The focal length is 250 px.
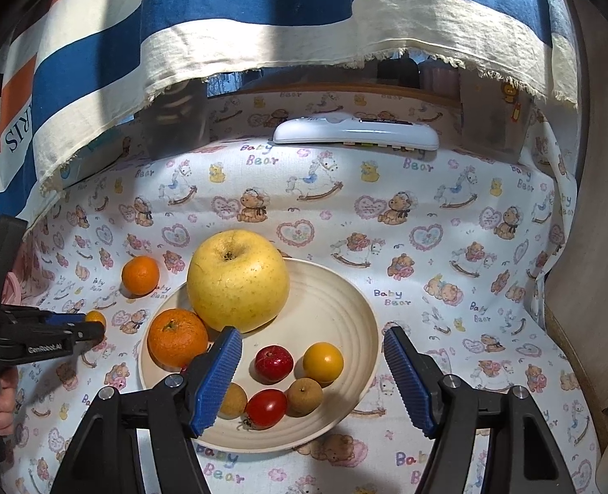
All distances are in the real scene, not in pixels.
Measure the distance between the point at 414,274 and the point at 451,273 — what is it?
0.044 m

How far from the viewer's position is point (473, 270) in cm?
23.7

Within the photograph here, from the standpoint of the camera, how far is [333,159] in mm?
199

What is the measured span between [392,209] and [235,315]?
0.161 m

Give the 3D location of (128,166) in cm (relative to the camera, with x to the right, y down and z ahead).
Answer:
(-21.0, -10.0, 24.0)

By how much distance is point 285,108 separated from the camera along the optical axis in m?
0.293

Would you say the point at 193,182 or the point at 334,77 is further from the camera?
the point at 334,77

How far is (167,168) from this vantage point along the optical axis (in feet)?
0.714

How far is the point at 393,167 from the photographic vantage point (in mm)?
196

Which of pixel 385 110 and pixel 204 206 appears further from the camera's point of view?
pixel 385 110

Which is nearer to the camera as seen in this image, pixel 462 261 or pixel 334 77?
pixel 462 261

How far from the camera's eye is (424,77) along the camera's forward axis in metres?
0.339

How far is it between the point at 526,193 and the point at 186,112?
0.368 metres

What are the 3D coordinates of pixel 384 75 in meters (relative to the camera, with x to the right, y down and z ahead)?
(0.151, -0.339, 0.395)

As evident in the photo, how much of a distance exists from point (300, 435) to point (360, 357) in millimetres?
77

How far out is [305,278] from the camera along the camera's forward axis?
0.253 meters

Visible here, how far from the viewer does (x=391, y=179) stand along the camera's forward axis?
0.201 m
